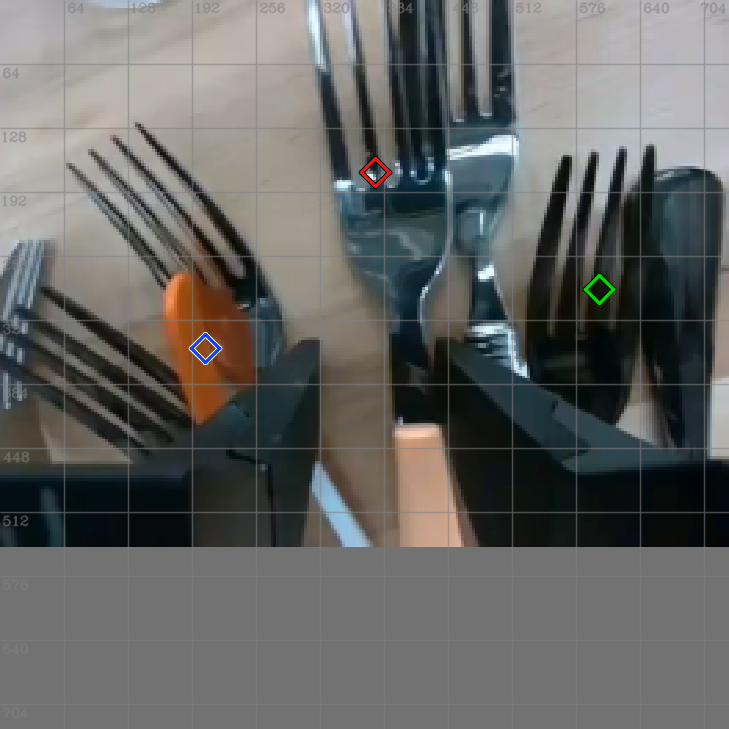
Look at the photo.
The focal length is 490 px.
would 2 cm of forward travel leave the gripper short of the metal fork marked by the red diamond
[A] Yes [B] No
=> [B]
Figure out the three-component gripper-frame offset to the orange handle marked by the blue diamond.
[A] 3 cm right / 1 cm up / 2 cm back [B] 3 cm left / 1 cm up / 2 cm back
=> [B]
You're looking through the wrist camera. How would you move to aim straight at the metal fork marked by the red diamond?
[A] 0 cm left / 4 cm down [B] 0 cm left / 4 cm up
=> [B]
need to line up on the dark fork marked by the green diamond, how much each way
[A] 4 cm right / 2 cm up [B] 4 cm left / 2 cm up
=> [A]
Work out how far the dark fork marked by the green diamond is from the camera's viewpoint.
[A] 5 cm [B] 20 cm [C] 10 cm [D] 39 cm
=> [C]
